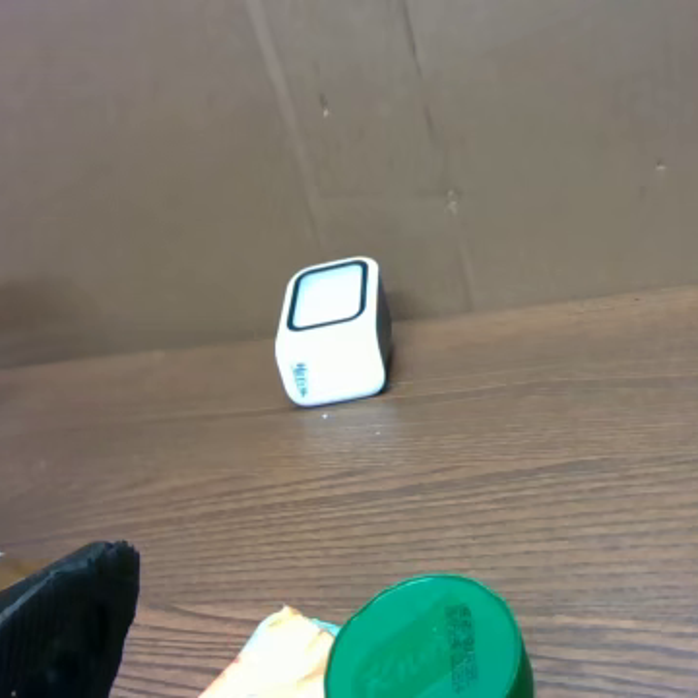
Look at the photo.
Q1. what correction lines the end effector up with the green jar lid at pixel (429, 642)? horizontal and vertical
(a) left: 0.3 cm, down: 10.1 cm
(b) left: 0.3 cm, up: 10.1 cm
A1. a

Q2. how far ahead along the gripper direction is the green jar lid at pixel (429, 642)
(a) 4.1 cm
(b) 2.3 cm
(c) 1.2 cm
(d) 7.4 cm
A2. d

